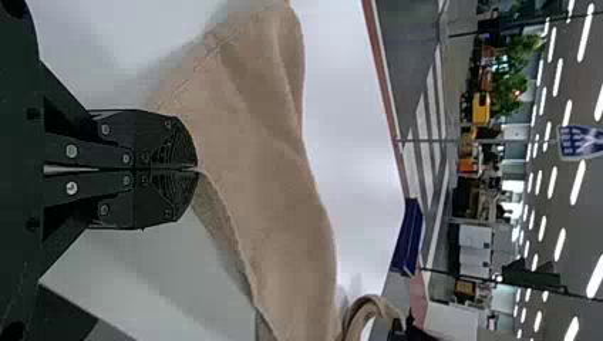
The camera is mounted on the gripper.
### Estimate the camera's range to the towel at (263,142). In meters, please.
0.332 m

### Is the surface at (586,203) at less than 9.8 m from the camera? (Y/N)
Y

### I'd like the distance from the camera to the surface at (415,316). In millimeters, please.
5306 mm

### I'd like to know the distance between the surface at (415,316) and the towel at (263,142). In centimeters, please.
595.9 cm

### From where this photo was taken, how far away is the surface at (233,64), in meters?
0.292 m

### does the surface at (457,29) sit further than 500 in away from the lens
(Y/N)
N

